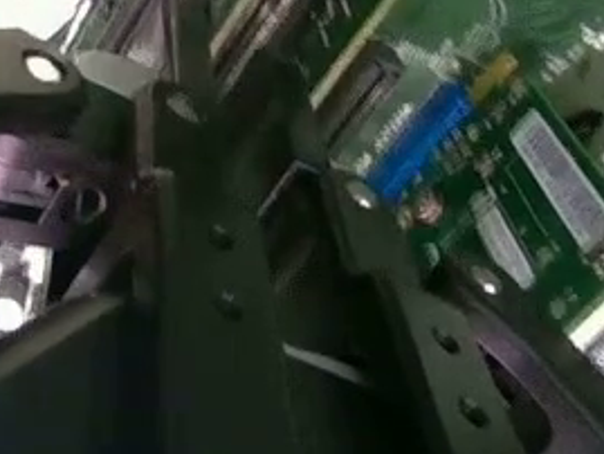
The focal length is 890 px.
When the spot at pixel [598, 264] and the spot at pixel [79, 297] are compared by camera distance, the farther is the spot at pixel [598, 264].
